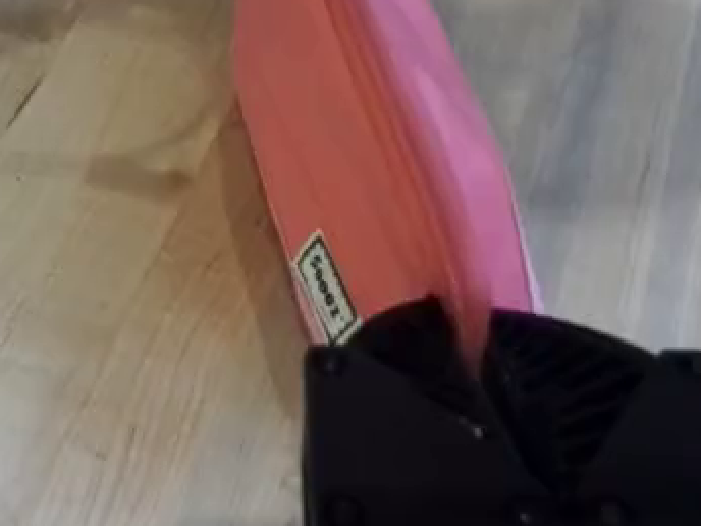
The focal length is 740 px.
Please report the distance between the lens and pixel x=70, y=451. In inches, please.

11 inches

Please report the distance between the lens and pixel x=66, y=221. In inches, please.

12 inches

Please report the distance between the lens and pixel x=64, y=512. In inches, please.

10 inches

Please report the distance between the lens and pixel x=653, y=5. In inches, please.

15 inches

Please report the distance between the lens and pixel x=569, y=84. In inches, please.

14 inches

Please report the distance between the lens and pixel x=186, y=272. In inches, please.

12 inches

